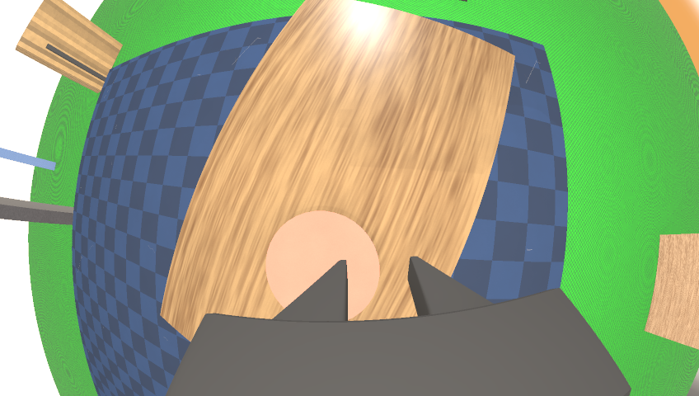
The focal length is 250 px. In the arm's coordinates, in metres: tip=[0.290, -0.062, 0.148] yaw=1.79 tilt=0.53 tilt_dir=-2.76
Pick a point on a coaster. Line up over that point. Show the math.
Coaster: at (317, 252)
Spot straight below the gripper: (378, 252)
Error right in the image ≈ -0.045 m
Error up in the image ≈ 0.001 m
Image right, in the arm's axes = (cos(yaw), sin(yaw)) = (cos(1.79), sin(1.79)) = (-0.217, 0.976)
Image up, in the arm's axes = (-sin(yaw), cos(yaw)) = (-0.976, -0.217)
Move = error right × image right + error up × image up = -0.045 × (-0.217, 0.976) + 0.001 × (-0.976, -0.217) = (0.009, -0.044) m
New position = tip + move = (0.290, -0.062) + (0.009, -0.044) = (0.299, -0.106) m
Length of the move = √(0.009² + (-0.044)²) = 0.045 m
Lined up already (within 0.02 m)? 0.045 ≥ 0.02, so no
